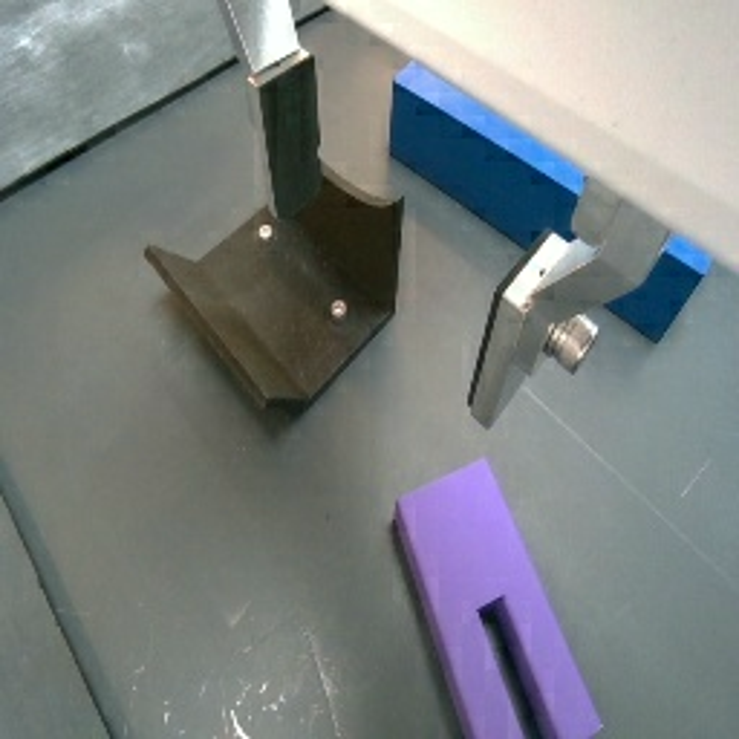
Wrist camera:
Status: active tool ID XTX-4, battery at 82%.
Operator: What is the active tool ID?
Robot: The active tool ID is XTX-4.
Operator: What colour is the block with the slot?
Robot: The block with the slot is purple.
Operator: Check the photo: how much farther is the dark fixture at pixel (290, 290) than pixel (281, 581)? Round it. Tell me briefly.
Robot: About 7 cm further away.
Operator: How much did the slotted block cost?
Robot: I can't tell its price from the photo.
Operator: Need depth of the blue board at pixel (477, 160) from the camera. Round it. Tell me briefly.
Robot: About 32 cm from the camera.
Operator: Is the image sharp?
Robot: No, the image looks somewhat soft and low in resolution.
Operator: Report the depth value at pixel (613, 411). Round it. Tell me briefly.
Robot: Roughly 27 cm from the viewpoint.
